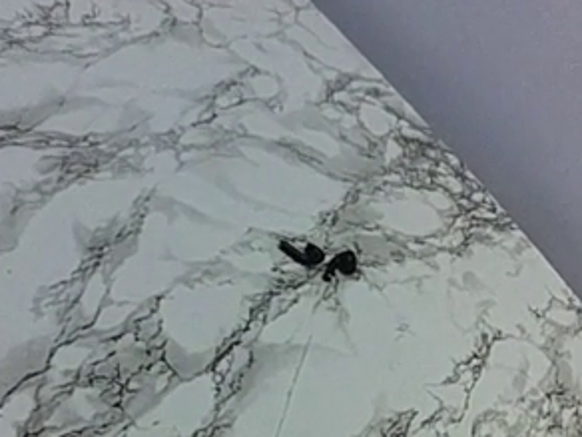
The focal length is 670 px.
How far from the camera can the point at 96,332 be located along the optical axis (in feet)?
1.151

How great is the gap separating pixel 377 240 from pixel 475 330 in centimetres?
10.6

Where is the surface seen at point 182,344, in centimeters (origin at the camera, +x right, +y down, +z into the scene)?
(-6.2, 7.0, 37.3)

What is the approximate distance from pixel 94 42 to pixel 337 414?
1.105 ft

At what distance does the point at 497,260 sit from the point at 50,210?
39.7 centimetres

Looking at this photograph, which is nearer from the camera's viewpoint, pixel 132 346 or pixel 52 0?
pixel 132 346

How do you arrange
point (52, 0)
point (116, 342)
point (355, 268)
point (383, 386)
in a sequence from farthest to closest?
point (52, 0), point (355, 268), point (383, 386), point (116, 342)

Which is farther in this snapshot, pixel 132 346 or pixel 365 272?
pixel 365 272

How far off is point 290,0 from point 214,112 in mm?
265

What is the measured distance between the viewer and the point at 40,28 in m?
0.490

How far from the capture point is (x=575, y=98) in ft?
2.122

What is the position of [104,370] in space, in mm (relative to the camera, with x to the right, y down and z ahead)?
(-99, 77, 338)

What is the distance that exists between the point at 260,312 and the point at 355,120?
27.1 centimetres

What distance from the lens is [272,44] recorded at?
64.4cm

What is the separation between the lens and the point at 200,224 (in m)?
0.441

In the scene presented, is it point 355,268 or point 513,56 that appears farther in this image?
point 513,56

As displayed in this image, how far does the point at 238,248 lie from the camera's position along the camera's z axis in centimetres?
44.4

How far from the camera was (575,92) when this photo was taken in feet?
2.116

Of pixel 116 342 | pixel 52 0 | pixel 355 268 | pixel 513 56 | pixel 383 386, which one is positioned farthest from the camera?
pixel 513 56

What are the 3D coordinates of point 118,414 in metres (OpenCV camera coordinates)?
(-0.089, 0.097, 0.326)

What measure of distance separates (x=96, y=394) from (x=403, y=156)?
39.6 cm

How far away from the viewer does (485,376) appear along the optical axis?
485 mm

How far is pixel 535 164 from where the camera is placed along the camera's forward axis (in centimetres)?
69.2
